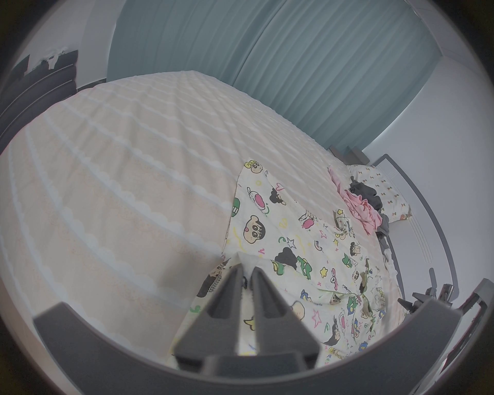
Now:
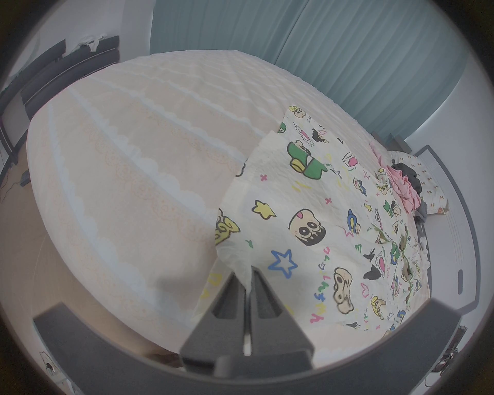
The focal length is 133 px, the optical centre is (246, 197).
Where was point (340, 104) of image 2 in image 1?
[297, 123]
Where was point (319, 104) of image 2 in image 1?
[276, 137]
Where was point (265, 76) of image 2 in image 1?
[217, 112]
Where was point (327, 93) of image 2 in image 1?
[285, 113]
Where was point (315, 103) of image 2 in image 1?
[271, 138]
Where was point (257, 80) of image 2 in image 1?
[205, 123]
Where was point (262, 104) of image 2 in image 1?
[203, 176]
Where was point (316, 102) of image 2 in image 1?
[272, 135]
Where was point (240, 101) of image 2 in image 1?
[175, 184]
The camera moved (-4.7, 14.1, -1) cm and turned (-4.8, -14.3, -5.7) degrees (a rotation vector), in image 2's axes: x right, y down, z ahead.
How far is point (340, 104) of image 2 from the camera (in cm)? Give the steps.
In image 1: (297, 123)
Lens distortion: too large to triangulate
Estimated depth ≈ 99.9 cm
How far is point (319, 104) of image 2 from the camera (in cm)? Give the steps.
In image 1: (276, 137)
Lens distortion: too large to triangulate
Estimated depth ≈ 49.5 cm
